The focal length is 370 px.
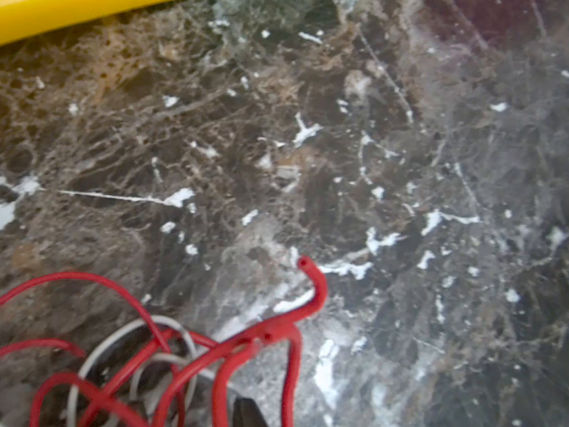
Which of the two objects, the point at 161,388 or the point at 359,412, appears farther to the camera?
the point at 359,412

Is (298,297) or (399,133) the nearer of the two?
(298,297)

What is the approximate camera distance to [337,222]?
0.487 feet

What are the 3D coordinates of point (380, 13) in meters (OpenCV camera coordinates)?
(0.041, -0.086, 0.187)

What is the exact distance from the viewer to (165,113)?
0.126m

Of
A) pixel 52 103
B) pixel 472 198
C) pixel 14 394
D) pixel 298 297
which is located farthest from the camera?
pixel 472 198

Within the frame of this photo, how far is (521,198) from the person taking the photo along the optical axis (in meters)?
0.196

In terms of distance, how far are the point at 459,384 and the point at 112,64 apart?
166 mm

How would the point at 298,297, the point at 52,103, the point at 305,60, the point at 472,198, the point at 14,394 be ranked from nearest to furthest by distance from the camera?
the point at 14,394 < the point at 52,103 < the point at 298,297 < the point at 305,60 < the point at 472,198

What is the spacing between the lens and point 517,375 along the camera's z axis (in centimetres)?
17.0

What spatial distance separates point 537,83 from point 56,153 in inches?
9.06

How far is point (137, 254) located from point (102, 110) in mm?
48

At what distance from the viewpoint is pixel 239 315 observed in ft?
0.401

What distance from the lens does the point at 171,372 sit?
0.108m

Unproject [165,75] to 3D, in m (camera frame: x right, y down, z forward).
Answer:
(-0.043, -0.047, 0.129)

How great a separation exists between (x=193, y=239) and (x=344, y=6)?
12.3cm

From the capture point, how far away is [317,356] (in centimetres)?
13.2

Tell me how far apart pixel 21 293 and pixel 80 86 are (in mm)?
66

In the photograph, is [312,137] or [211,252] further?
[312,137]

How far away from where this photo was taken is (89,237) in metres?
0.104

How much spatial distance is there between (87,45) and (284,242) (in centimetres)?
9.6

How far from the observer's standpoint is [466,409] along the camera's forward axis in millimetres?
155

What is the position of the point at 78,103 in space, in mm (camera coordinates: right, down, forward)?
(-69, -35, 112)
